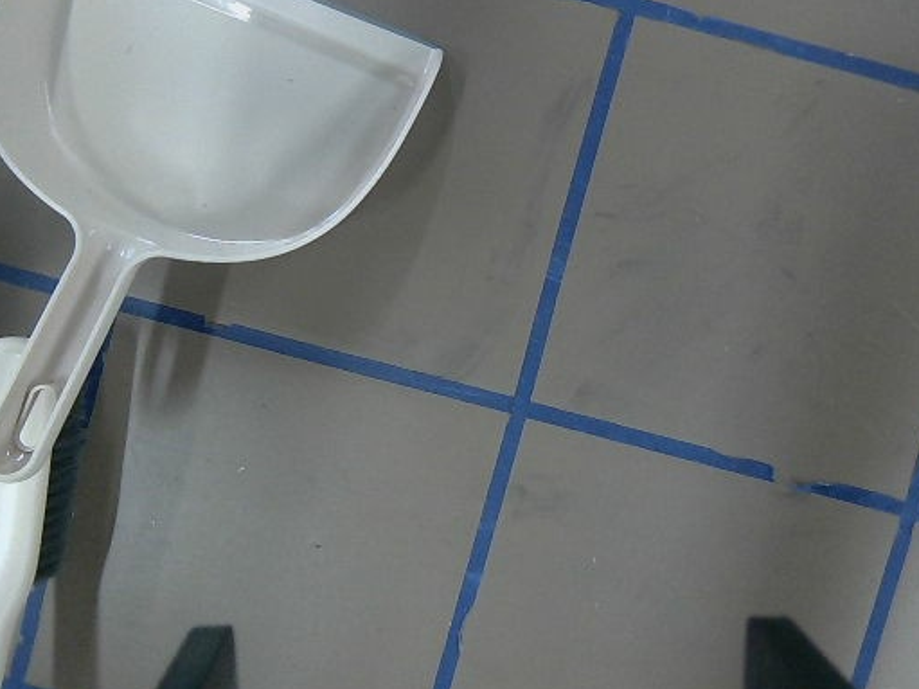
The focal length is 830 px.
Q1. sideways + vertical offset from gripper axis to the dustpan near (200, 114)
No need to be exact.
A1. To center the dustpan near (200, 114) on the tool axis, the gripper moves 6 in left and 6 in up.

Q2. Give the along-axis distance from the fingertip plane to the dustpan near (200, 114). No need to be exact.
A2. Depth-wise, along the approach, the dustpan near (200, 114) lies in front of the fingers by 13 in.

